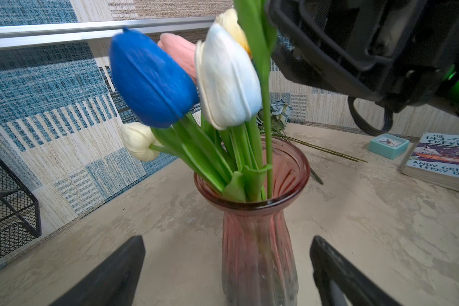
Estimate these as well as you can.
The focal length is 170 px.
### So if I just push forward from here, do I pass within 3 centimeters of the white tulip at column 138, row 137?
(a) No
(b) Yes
a

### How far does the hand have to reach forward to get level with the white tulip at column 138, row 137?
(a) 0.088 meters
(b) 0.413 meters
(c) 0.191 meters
a

